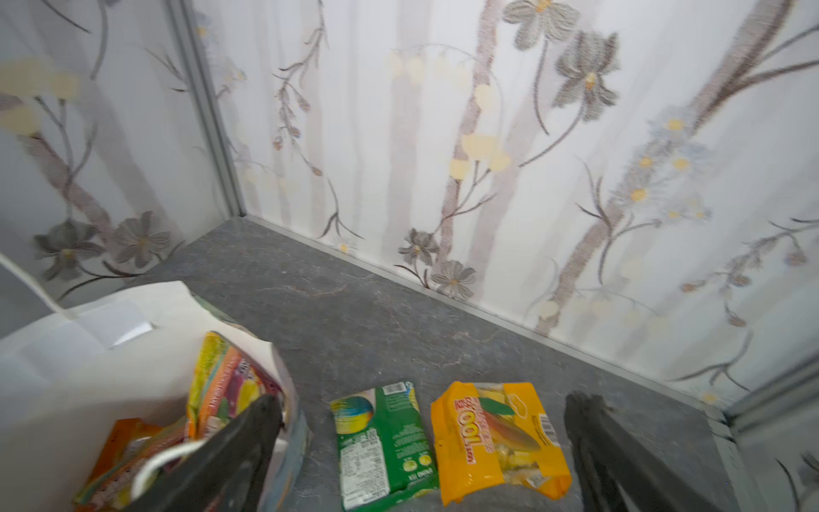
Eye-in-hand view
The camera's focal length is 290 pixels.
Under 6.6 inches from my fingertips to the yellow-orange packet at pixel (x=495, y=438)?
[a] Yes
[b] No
[b] No

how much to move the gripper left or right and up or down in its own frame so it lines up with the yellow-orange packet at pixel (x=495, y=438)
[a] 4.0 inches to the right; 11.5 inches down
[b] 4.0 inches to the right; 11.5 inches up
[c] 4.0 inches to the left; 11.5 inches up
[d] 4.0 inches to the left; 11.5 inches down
[a] 4.0 inches to the right; 11.5 inches down

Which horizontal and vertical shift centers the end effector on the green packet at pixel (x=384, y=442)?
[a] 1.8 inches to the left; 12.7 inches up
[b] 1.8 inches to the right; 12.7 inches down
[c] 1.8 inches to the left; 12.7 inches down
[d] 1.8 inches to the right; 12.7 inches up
[c] 1.8 inches to the left; 12.7 inches down

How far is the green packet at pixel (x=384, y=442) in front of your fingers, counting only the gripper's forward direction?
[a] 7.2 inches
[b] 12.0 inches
[a] 7.2 inches

